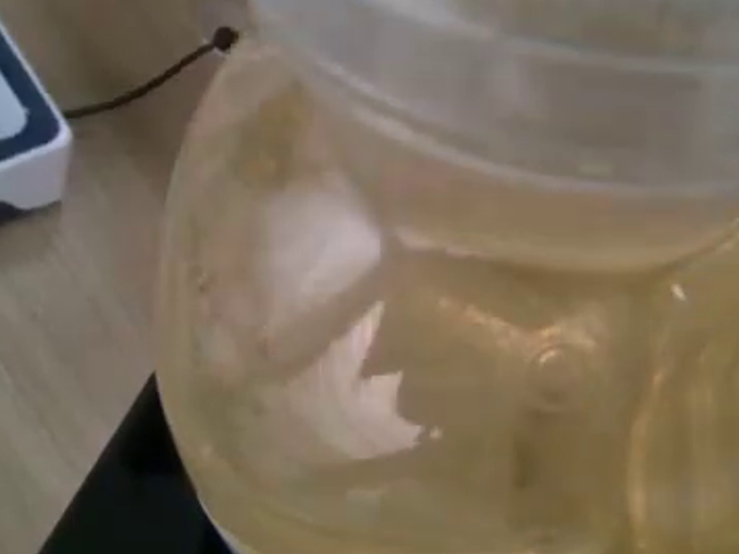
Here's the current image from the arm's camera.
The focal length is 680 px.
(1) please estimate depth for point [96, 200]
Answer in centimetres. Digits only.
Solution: 41.8
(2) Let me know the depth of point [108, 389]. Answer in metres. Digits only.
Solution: 0.377
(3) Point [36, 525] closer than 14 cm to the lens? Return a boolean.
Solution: false
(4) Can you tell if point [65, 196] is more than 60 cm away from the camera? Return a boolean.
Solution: false
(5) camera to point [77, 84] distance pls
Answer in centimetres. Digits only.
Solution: 44.3
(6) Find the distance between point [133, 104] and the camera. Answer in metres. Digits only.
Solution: 0.458
